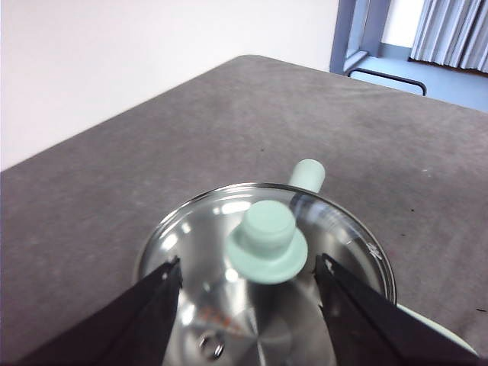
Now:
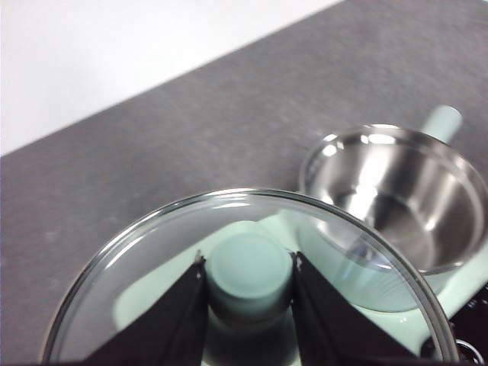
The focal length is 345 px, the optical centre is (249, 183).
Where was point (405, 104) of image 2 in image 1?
[268, 167]
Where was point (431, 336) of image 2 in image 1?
moved
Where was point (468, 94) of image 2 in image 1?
[324, 148]
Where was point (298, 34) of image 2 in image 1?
[148, 113]
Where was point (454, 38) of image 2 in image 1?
[299, 101]
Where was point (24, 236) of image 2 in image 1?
out of view
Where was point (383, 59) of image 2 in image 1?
[239, 127]
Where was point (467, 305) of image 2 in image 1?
out of view
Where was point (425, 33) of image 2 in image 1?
[273, 100]
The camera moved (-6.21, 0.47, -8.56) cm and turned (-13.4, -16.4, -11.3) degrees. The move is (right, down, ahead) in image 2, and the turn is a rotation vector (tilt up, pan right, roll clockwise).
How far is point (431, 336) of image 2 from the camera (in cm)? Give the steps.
In image 1: it moved, so can't triangulate
Estimated depth ≈ 14.3 cm
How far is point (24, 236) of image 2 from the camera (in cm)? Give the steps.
In image 1: out of view, so can't triangulate
Estimated depth ≈ 45.8 cm
